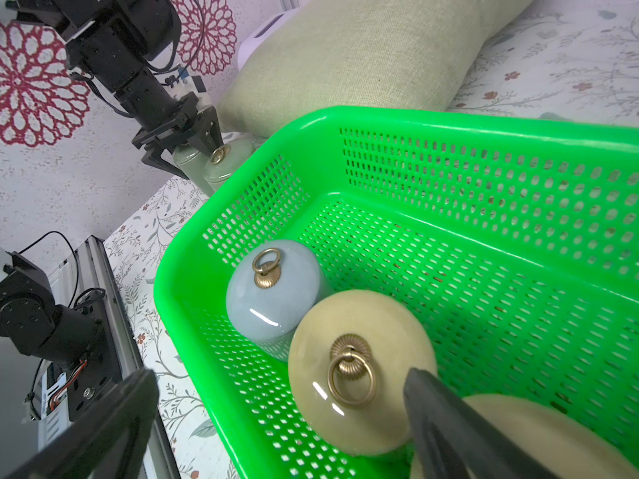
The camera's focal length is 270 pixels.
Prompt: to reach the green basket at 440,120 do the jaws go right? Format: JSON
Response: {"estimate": true}

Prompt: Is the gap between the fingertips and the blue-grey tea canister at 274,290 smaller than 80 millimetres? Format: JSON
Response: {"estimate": false}

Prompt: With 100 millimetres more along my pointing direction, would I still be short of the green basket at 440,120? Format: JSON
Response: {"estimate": true}

